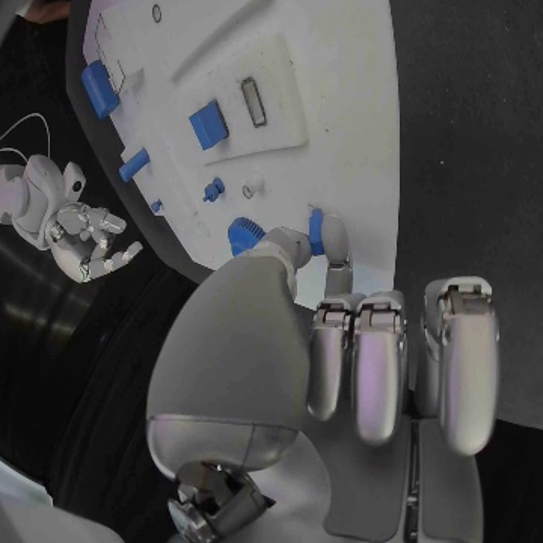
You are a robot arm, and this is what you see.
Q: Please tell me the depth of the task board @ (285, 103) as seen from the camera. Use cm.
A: 9.2 centimeters
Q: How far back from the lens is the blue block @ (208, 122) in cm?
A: 11.5 centimeters
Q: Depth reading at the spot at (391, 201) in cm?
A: 10.1 centimeters
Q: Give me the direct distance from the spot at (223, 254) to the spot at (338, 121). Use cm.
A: 21.3 centimeters
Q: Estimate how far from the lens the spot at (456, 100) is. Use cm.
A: 5.1 centimeters
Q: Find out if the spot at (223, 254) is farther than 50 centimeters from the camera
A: nope
